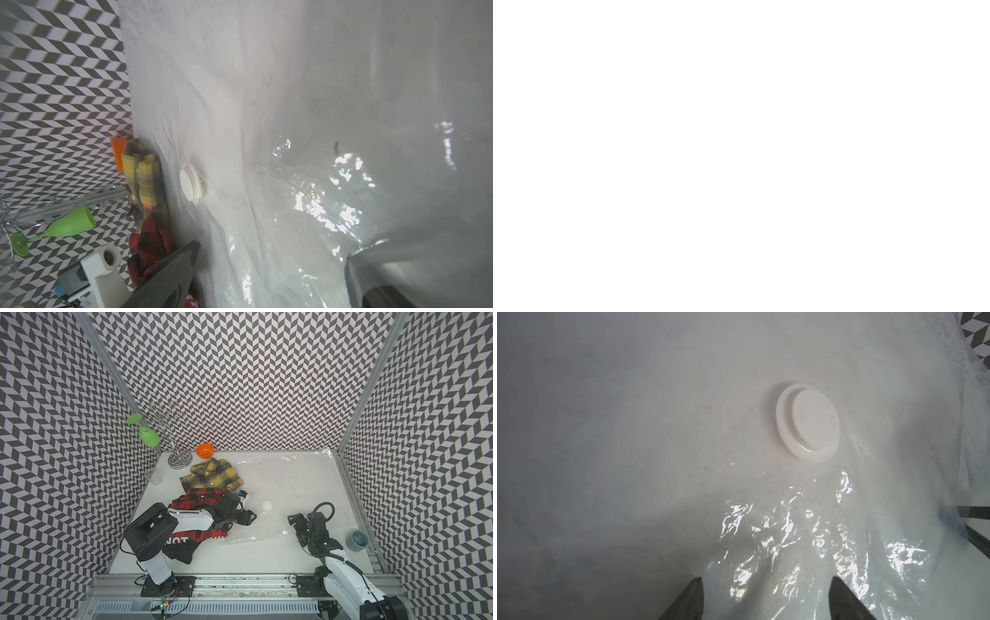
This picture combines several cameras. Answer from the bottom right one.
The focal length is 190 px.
What is the depth value of the valve near (808, 422), in inches? Format: JSON
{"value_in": 5.5}
The point at (840, 334) — depth, in inches? Format: JSON
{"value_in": 7.7}
how far away is the point at (905, 510) from the camera in this shot
Use inches. Format: JSON
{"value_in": 7.4}
how far between the point at (733, 579) and the valve near (808, 422)
Use inches. Format: JSON
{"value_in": 4.2}
How far from the camera would you say the point at (936, 476) is, in inches? Format: JSON
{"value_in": 8.9}
Depth reading at the point at (538, 400), in inches? Format: JSON
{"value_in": 3.4}
How far is the point at (913, 364) from me, looking through this camera, in inches? Format: JSON
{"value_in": 10.1}
